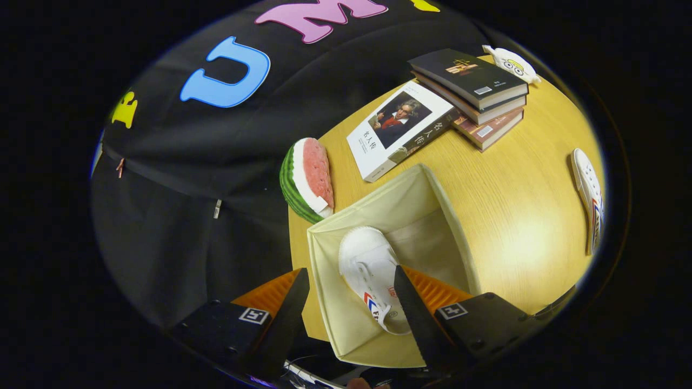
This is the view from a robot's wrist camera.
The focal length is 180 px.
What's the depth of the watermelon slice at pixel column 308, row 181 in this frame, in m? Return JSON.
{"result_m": 0.391}
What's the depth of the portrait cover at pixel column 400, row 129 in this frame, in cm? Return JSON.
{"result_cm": 32.9}
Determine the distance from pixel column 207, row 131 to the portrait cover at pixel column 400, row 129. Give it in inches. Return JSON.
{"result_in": 27.4}
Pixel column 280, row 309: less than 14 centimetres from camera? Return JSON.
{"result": true}
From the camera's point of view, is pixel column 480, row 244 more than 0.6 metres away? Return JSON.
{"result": false}
